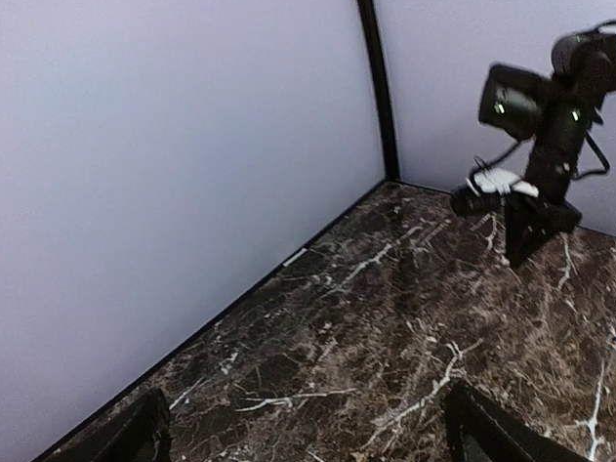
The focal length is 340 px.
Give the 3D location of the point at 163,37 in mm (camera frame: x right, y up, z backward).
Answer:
(-214, 288, -409)

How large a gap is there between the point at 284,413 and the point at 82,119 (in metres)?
0.481

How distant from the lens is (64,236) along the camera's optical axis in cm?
38.3

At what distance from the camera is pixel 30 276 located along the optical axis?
35.2cm

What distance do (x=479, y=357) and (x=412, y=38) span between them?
2.212 ft

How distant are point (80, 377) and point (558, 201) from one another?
2.365 ft

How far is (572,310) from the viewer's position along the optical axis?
1.325 feet

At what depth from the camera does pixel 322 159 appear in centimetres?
72.2

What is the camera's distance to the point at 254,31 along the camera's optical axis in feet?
1.691

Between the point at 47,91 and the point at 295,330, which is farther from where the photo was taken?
the point at 295,330

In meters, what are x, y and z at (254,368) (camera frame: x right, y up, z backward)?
(-0.081, -0.209, -0.475)

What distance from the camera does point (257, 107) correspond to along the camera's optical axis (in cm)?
56.7

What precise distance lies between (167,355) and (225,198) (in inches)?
11.99

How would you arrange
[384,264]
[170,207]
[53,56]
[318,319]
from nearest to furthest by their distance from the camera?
[53,56], [170,207], [318,319], [384,264]

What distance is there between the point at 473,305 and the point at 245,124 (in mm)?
486

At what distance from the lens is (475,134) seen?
27.25 inches

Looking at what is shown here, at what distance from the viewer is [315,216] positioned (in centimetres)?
74.8

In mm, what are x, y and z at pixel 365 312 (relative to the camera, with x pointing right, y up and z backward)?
(93, -130, -523)

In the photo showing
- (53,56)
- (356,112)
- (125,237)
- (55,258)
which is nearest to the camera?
(53,56)

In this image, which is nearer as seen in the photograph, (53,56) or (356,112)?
(53,56)

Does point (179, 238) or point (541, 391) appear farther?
point (179, 238)

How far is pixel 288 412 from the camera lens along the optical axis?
40.2 cm

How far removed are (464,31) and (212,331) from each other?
77.9 cm
